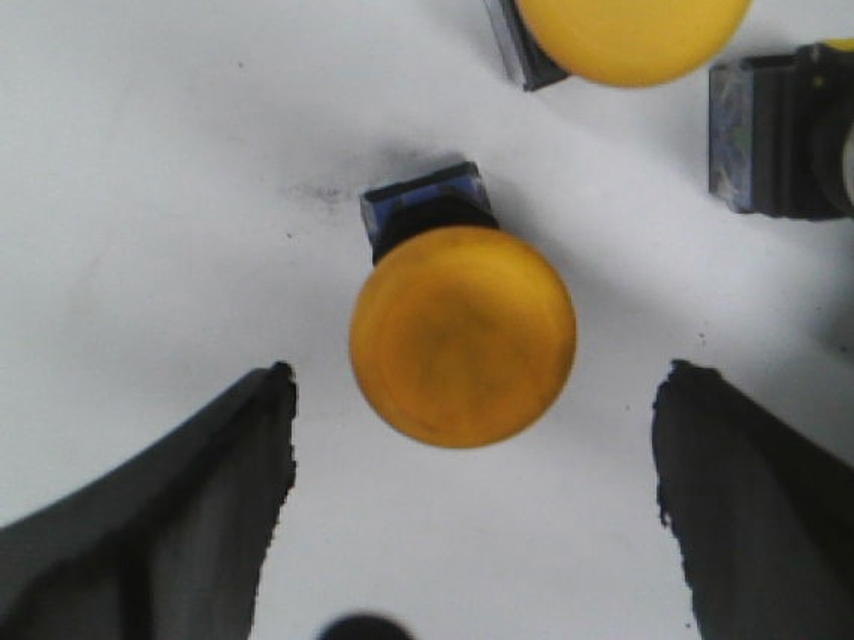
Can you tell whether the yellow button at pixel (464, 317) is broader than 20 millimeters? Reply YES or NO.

YES.

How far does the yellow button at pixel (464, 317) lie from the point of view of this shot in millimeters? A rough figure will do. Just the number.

119

